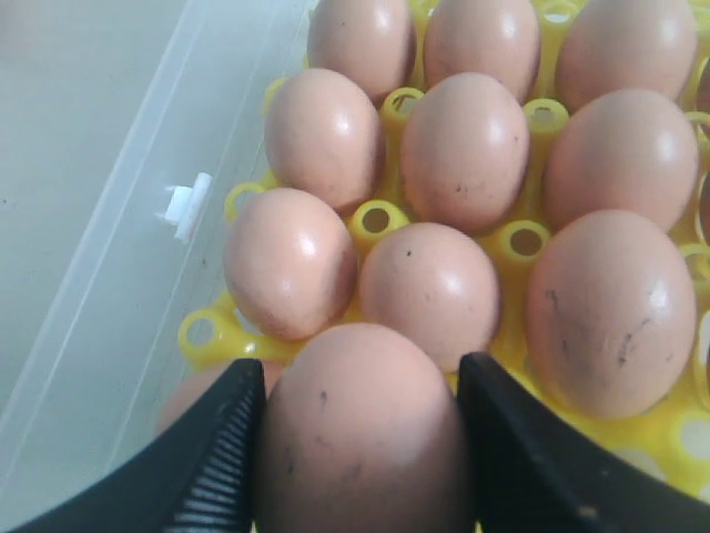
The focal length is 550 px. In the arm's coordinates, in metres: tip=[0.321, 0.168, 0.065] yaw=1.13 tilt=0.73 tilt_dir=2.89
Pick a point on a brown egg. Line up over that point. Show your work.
Brown egg: at (363, 449)
Spot straight below the gripper: (360, 398)
Offset right in the image ≈ 0.004 m
Offset up in the image ≈ -0.011 m
Image right, in the arm's axes = (cos(yaw), sin(yaw)) = (cos(1.13), sin(1.13)) = (0.427, 0.904)
Image up, in the arm's axes = (-sin(yaw), cos(yaw)) = (-0.904, 0.427)
Move = offset right · image right + offset up · image up = 0.004 · (0.427, 0.904) + (-0.011) · (-0.904, 0.427) = (0.012, -0.001) m
Target = tip + move = (0.321, 0.168) + (0.012, -0.001) = (0.333, 0.167) m
Distance to move = √(0.012² + (-0.001)²) = 0.012 m
Already lined up (within 0.02 m)? 0.012 < 0.02, so yes
